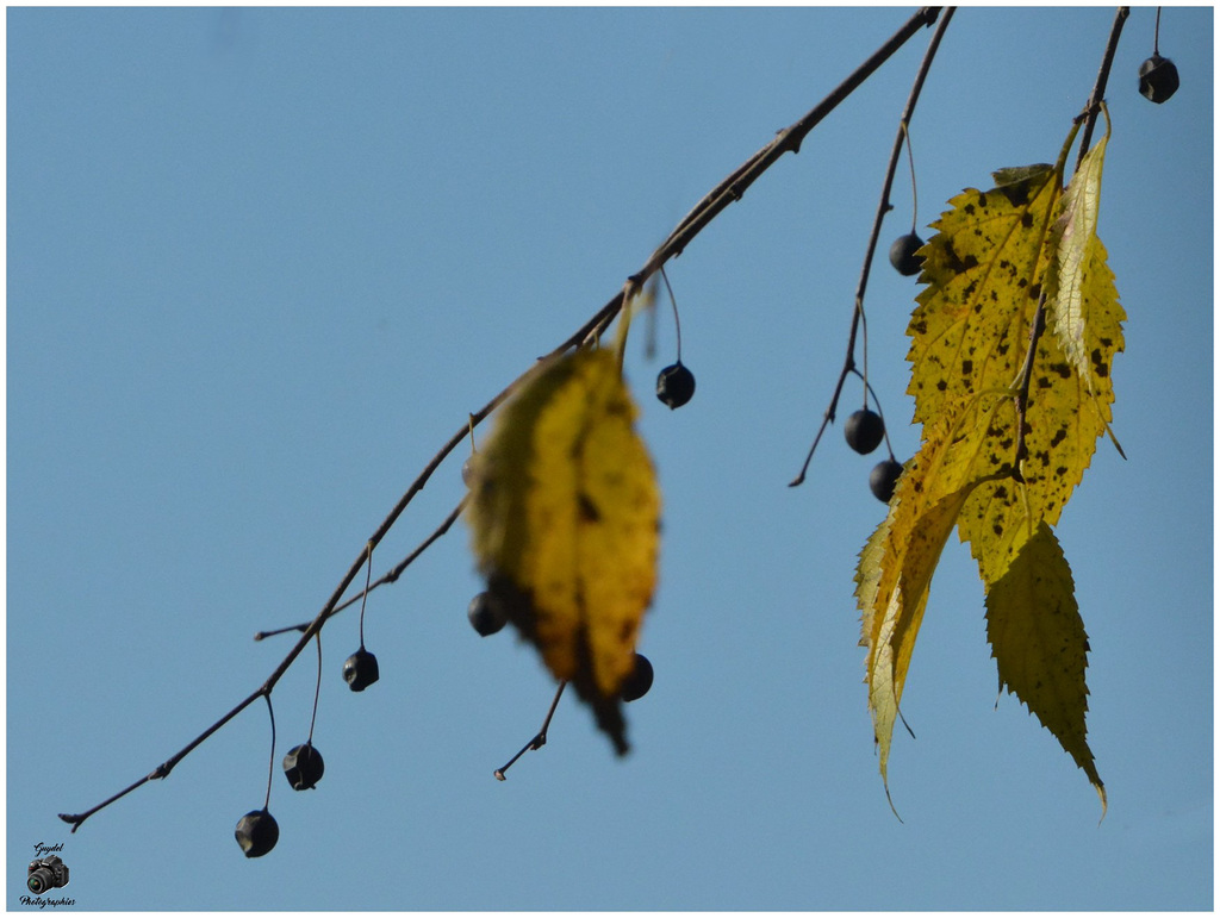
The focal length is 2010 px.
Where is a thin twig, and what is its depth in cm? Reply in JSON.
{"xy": [872, 241], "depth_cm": 34.6}
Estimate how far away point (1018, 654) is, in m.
0.32
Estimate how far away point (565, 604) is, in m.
0.20
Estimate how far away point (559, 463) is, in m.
0.20
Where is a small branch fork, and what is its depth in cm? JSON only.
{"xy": [537, 736], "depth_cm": 38.1}
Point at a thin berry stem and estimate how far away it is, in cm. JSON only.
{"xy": [272, 751], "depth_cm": 46.1}
